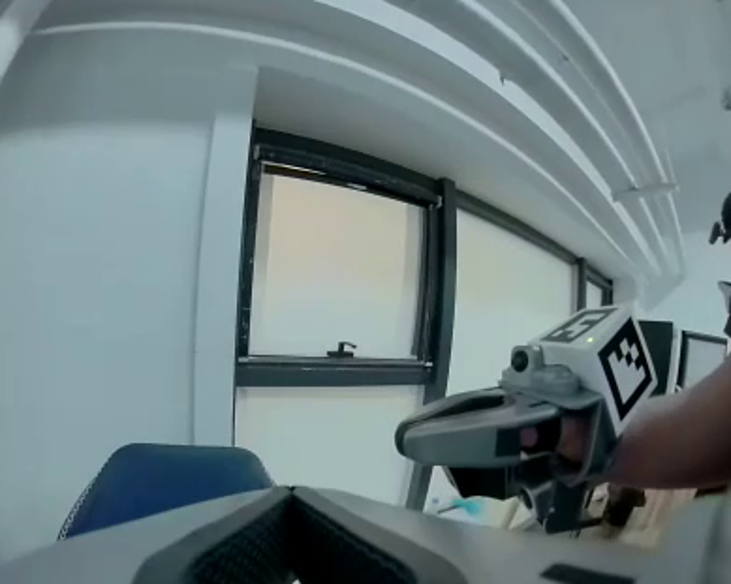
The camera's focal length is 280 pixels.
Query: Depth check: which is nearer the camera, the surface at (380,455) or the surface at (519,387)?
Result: The surface at (519,387), I think.
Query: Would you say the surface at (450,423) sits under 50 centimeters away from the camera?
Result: yes
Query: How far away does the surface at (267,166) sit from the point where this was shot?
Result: Its depth is about 98.1 centimeters.
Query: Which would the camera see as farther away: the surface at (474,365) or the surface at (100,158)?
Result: My answer is the surface at (474,365).
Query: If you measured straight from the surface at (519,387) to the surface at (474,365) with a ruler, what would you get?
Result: My estimate is 137.8 centimeters.
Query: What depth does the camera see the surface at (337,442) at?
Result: Close to 106.6 centimeters.
